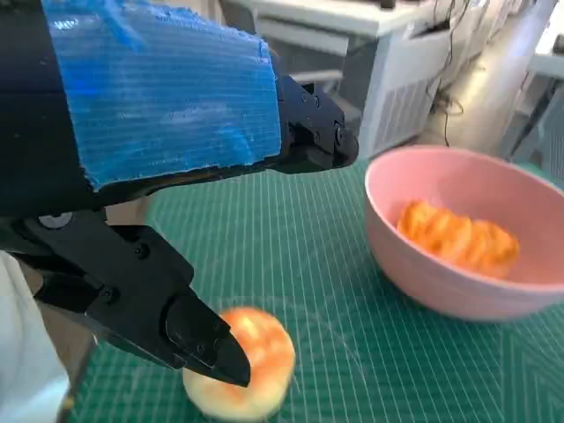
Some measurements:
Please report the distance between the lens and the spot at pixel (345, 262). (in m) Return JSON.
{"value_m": 0.358}

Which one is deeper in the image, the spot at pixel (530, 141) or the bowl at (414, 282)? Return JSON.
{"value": "spot at pixel (530, 141)"}

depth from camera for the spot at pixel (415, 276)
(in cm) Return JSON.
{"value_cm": 25.8}

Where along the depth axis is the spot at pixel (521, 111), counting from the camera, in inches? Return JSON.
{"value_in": 41.2}

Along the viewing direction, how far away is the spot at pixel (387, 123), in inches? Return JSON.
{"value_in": 61.8}

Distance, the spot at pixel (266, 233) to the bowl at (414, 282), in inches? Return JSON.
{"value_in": 6.7}

